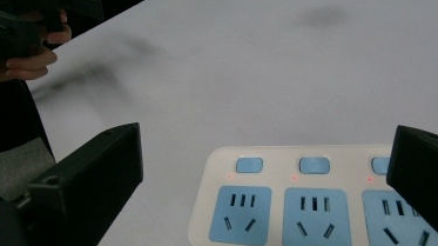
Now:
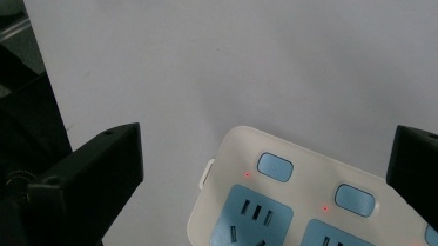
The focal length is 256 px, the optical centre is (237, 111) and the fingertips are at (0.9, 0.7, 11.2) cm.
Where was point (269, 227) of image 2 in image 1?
[255, 207]
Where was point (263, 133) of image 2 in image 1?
[235, 147]
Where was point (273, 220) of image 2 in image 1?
[257, 201]
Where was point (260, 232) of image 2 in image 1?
[249, 213]
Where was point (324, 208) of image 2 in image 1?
[294, 178]
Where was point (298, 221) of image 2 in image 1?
[277, 194]
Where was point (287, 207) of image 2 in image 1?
[265, 188]
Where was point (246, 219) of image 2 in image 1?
[235, 208]
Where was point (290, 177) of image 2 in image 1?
[262, 167]
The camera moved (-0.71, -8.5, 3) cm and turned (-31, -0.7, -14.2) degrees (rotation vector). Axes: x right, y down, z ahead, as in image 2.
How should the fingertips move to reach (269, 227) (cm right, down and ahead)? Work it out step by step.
In image 1: (255, 207)
Lens distortion: small
With the camera's turn undone = (255, 207) rotated by (31, 0.7, 14.2) degrees = (251, 67)
Shift in y = 67 - 227 = -160 px
Pixels from centre = 67 - 111 = -44 px
Depth = (focal length · move down - pixels from centre · move ahead) / shift = (256 · (-8.5) - (-44) · 3) / (-160) = (-2176 - (-132)) / (-160) = -2044 / (-160) = 12.8 cm
Right of the camera = (x - centre x) · depth / focal length = (269 - 237) · 12.8 / 256 = 1.6 cm
Down from the camera = (y - centre y) · depth / focal length = (227 - 111) · 12.8 / 256 = 5.8 cm
Offset = (right, down, depth) - fingertips = (1.6, 5.8, 12.8) - (0.9, 0.7, 11.2) = (0.7, 5.1, 1.6) cm
If I closed now, would that point be between the fingertips? no
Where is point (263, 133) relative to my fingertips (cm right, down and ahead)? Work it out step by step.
In image 1: (235, 147)
Lens distortion: small
With the camera's turn undone = (235, 147) rotated by (31, 0.7, 14.2) degrees = (247, 3)
Shift in y = 3 - 133 = -130 px
Pixels from centre = 3 - 111 = -108 px
Depth = (focal length · move down - pixels from centre · move ahead) / shift = (256 · (-8.5) - (-108) · 3) / (-130) = (-2176 - (-324)) / (-130) = -1852 / (-130) = 14.2 cm
Right of the camera = (x - centre x) · depth / focal length = (263 - 237) · 14.2 / 256 = 1.4 cm
Down from the camera = (y - centre y) · depth / focal length = (133 - 111) · 14.2 / 256 = 1.2 cm
Offset = (right, down, depth) - fingertips = (1.4, 1.2, 14.2) - (0.9, 0.7, 11.2) = (0.5, 0.5, 3.0) cm
If I closed now, would that point be between the fingertips? no
